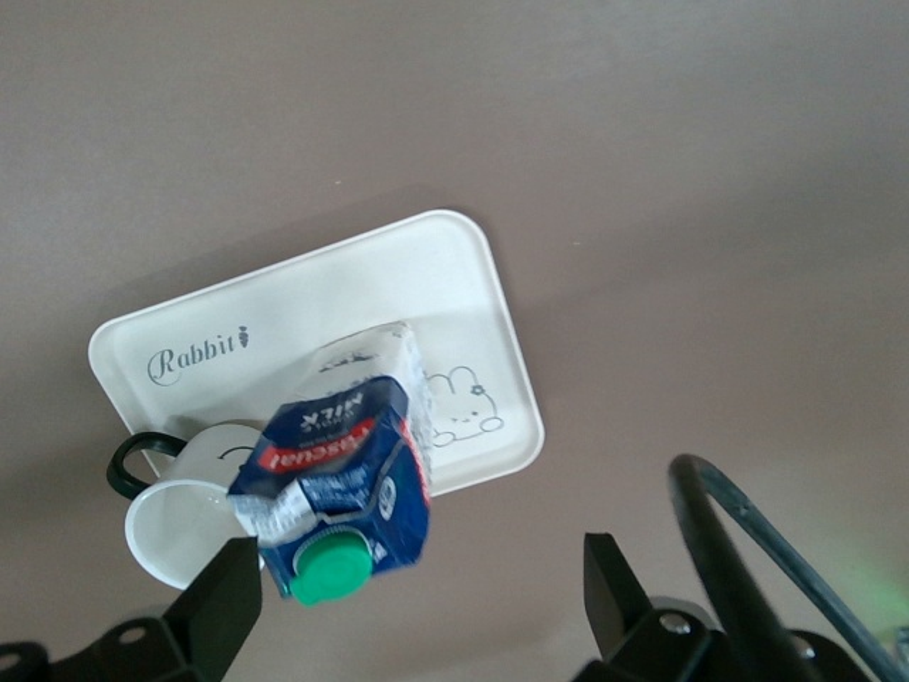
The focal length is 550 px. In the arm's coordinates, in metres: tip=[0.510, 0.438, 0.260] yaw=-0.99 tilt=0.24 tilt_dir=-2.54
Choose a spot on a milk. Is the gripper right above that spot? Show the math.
Milk: pixel (341, 482)
Spot straight below the gripper: (437, 303)
Gap right in the picture ≈ -0.037 m
Gap up in the picture ≈ -0.020 m
Picture right, in the arm's axes = (cos(yaw), sin(yaw)) = (cos(-0.99), sin(-0.99)) = (0.549, -0.836)
Picture up, in the arm's axes = (-sin(yaw), cos(yaw)) = (0.836, 0.549)
Move = gap right · picture right + gap up · picture up = -0.037 · (0.549, -0.836) + (-0.020) · (0.836, 0.549) = (-0.037, 0.020) m
Target = tip + move = (0.510, 0.438) + (-0.037, 0.020) = (0.473, 0.458) m
Distance to move = √((-0.037)² + 0.020²) = 0.042 m
Lined up (within 0.02 m)? 0.042 ≥ 0.02, so no
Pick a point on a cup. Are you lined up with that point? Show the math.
Cup: pixel (185, 519)
Spot straight below the gripper: (437, 303)
Gap right in the picture ≈ -0.192 m
Gap up in the picture ≈ -0.153 m
Picture right, in the arm's axes = (cos(yaw), sin(yaw)) = (cos(-0.99), sin(-0.99)) = (0.549, -0.836)
Picture up, in the arm's axes = (-sin(yaw), cos(yaw)) = (0.836, 0.549)
Move = gap right · picture right + gap up · picture up = -0.192 · (0.549, -0.836) + (-0.153) · (0.836, 0.549) = (-0.233, 0.077) m
Target = tip + move = (0.510, 0.438) + (-0.233, 0.077) = (0.277, 0.515) m
Distance to move = √((-0.233)² + 0.077²) = 0.245 m
Lined up (within 0.02 m)? 0.245 ≥ 0.02, so no
